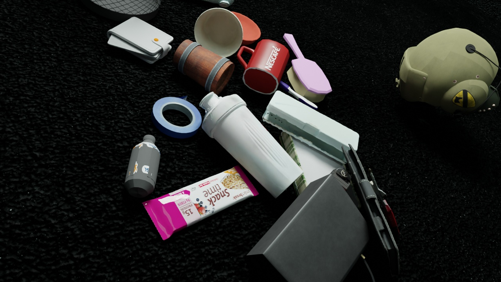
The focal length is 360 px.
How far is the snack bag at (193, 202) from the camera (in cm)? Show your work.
Edge pixels: (153, 223), (247, 177)
True span parallel to the image plane ~ 17.5 cm
Span in pixels = sqrt((247 - 153)**2 + (223 - 177)**2) = 105 px
Depth = focal length * true span / span in pixels = 360 * 17.5 / 105 = 60.0 cm
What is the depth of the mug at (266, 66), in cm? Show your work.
Edge pixels: (263, 39), (263, 94)
True span parallel to the image plane ~ 12.8 cm
Span in pixels = 94 - 39 = 55 px
Depth = focal length * true span / span in pixels = 360 * 12.8 / 55 = 83.8 cm
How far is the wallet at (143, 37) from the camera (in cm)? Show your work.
Edge pixels: (110, 29), (165, 55)
True span parallel to the image plane ~ 13.2 cm
Span in pixels = sqrt((165 - 110)**2 + (55 - 29)**2) = 61 px
Depth = focal length * true span / span in pixels = 360 * 13.2 / 61 = 77.9 cm
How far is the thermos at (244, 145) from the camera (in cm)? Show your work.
Edge pixels: (204, 96), (291, 183)
True span parallel to the image plane ~ 23.1 cm
Span in pixels = sqrt((291 - 204)**2 + (183 - 96)**2) = 123 px
Depth = focal length * true span / span in pixels = 360 * 23.1 / 123 = 67.6 cm
